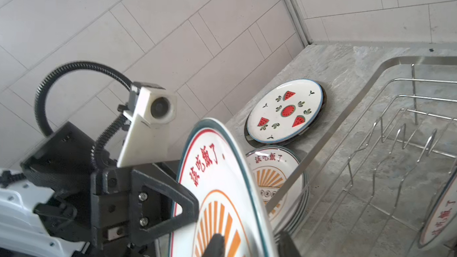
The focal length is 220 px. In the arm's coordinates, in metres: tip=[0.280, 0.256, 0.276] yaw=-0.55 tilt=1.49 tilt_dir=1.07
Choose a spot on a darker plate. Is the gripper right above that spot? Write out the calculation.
Darker plate: pixel (282, 142)
Going straight down, the gripper lands at: (251, 254)
Error right in the image ≈ -0.032 m (measured parallel to the ground, though from here the point appears right of the landing spot)
Error up in the image ≈ 0.336 m
Image right, in the arm's axes = (cos(yaw), sin(yaw)) = (cos(-0.55), sin(-0.55)) = (0.853, -0.523)
Image up, in the arm's axes = (-sin(yaw), cos(yaw)) = (0.523, 0.853)
Move = error right * image right + error up * image up = -0.032 * (0.853, -0.523) + 0.336 * (0.523, 0.853) = (0.148, 0.303) m
New position = tip + move = (0.280, 0.256) + (0.148, 0.303) = (0.428, 0.559) m
Length of the move = sqrt(0.148^2 + 0.303^2) = 0.337 m
Lined up (within 0.02 m)? 0.337 >= 0.02, so no
